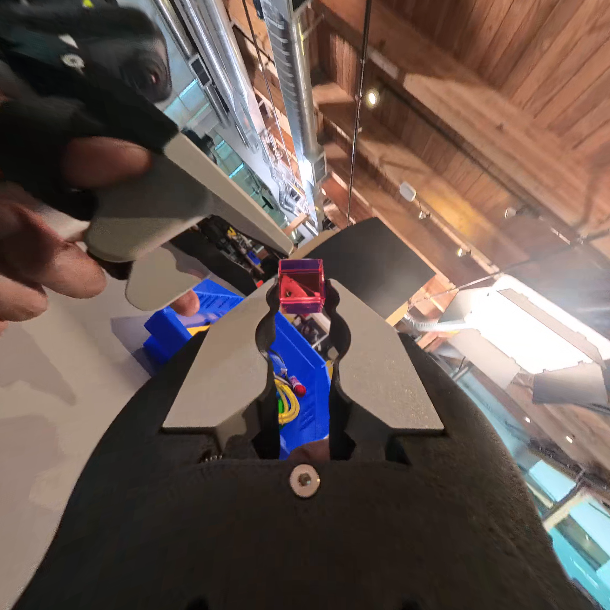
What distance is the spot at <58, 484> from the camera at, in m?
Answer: Around 0.138 m.
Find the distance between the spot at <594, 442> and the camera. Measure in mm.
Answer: Roughly 4342 mm from the viewpoint.
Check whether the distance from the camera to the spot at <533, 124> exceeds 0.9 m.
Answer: yes
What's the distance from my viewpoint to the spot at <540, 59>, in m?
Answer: It's about 1.853 m away.
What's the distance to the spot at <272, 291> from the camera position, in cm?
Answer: About 12.1 cm.
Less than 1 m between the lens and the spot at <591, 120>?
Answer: no
